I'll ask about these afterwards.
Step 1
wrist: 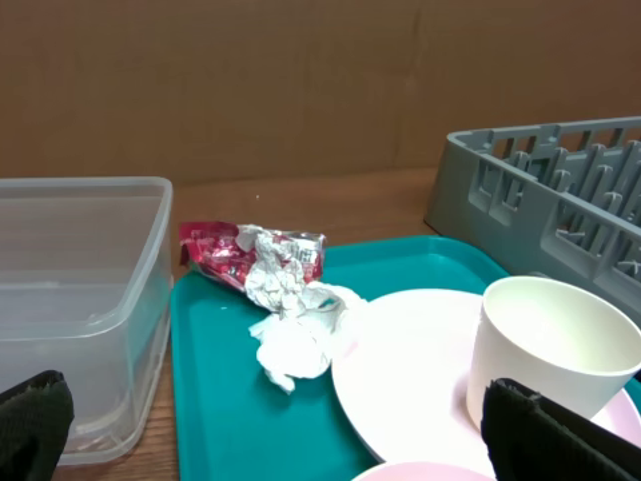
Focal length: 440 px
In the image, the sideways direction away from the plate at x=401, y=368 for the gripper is left.
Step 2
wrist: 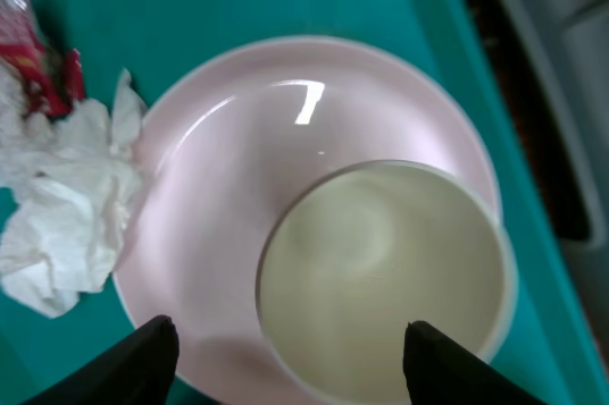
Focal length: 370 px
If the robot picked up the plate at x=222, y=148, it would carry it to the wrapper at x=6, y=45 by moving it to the left in the frame.
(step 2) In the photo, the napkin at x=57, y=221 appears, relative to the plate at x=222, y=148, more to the left.
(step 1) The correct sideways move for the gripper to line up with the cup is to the right.
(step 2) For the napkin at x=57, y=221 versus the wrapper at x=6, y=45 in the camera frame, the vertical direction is down.
